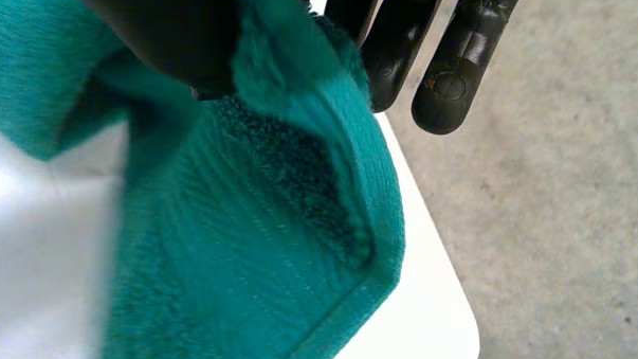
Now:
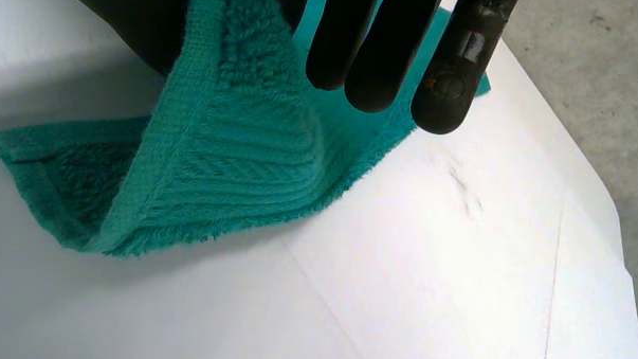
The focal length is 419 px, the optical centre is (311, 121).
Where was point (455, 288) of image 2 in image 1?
out of view
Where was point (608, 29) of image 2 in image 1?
[492, 196]
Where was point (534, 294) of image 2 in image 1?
out of view
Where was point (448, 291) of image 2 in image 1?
out of view
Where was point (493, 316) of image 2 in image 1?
out of view
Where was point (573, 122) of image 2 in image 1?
[460, 263]
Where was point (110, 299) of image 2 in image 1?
out of view
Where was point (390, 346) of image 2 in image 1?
out of view
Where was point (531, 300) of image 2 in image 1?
out of view
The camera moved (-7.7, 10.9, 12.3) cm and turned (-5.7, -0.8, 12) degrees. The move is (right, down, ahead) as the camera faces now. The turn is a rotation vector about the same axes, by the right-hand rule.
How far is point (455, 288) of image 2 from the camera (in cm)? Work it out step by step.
In image 1: out of view, so can't triangulate
Depth ≈ 22.6 cm
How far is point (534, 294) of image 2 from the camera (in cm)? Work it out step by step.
In image 1: out of view, so can't triangulate
Depth ≈ 28.3 cm
